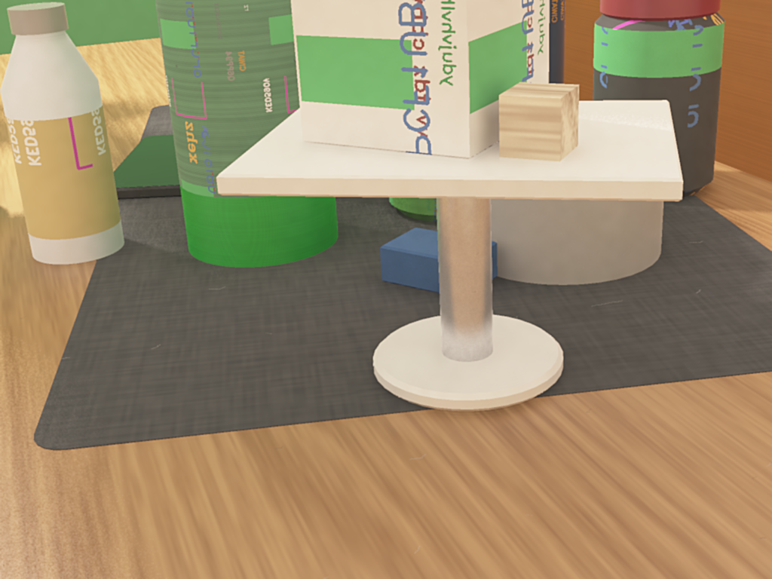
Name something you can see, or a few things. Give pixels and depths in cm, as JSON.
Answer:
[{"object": "bottle", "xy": [59, 141], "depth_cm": 56.5}, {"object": "jar", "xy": [667, 69], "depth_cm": 60.5}]

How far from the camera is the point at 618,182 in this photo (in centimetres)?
34.3

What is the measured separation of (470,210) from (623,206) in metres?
0.136

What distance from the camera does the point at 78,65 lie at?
1.861 ft

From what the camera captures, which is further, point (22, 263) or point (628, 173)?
point (22, 263)

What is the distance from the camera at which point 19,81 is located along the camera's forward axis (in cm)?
55.6

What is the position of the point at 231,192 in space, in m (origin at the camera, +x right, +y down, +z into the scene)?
(-0.056, -0.035, 0.374)

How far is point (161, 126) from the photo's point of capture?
2.941ft

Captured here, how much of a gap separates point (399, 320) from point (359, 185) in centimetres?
14.3

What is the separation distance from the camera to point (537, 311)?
1.628ft

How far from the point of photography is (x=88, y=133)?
57.3 cm

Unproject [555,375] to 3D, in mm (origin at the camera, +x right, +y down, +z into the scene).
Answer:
(69, 35, 424)

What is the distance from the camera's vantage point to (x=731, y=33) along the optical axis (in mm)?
1159

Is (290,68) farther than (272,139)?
Yes

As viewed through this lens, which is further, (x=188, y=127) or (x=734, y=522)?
(x=188, y=127)

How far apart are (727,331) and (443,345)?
13.2cm

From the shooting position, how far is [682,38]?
59.8 cm

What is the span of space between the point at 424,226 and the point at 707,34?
19.8 cm
